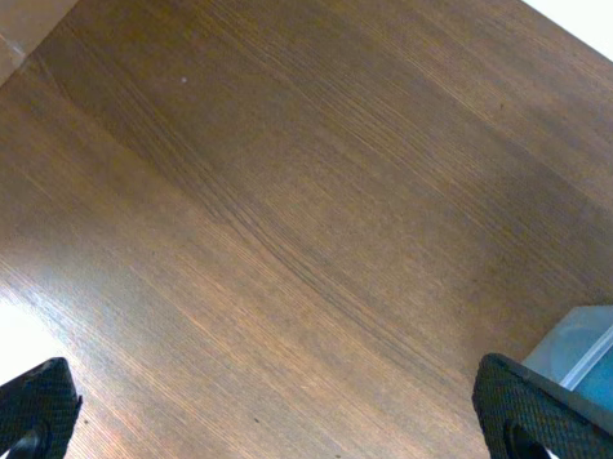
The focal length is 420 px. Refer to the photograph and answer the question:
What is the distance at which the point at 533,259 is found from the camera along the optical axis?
464 millimetres

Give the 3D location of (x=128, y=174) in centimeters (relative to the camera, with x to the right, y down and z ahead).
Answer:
(-20.2, -6.2, 46.1)

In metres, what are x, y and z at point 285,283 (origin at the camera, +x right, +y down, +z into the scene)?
(-0.023, 0.058, 0.451)

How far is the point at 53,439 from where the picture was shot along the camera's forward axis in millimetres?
83

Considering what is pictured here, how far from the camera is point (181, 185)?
46.2 centimetres

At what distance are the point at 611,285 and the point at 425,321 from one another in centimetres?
20.3

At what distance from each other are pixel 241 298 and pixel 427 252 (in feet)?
0.68

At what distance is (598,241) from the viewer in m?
0.47

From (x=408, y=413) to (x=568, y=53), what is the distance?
443 millimetres

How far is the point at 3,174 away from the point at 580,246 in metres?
0.65

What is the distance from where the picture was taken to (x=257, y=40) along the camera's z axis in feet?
1.60

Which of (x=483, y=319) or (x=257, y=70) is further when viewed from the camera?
(x=257, y=70)

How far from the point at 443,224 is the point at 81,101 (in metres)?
0.43

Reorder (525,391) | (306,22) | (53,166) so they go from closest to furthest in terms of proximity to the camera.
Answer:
(525,391) → (53,166) → (306,22)

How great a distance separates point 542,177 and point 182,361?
441mm

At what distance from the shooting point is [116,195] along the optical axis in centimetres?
45.8

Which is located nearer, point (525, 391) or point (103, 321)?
point (525, 391)

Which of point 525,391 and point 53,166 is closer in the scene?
point 525,391

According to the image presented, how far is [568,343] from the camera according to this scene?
0.39 m

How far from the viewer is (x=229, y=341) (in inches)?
17.36

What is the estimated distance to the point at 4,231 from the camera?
1.467 feet

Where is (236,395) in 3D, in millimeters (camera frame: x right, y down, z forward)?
(-74, 174, 434)

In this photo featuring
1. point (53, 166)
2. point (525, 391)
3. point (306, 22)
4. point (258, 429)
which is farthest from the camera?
point (306, 22)
